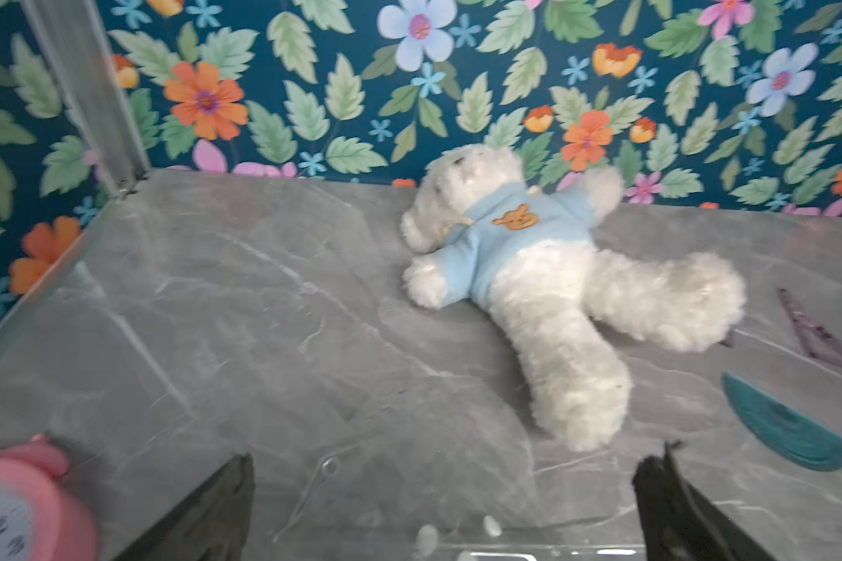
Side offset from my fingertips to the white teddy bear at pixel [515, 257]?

5.2 cm to the right

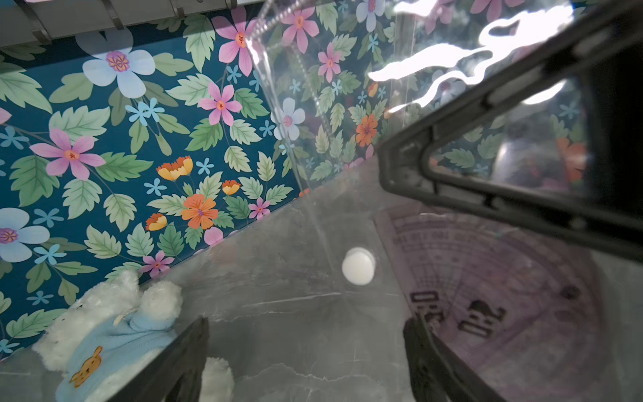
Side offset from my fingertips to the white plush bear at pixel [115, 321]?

25.9 cm to the left

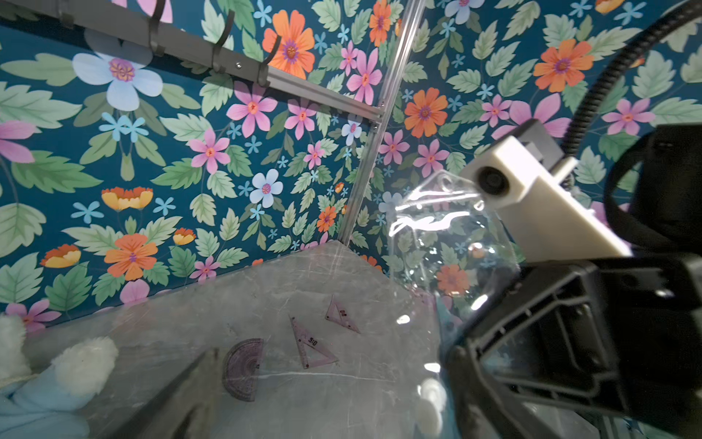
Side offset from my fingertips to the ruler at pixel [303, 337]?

6.9 cm to the left

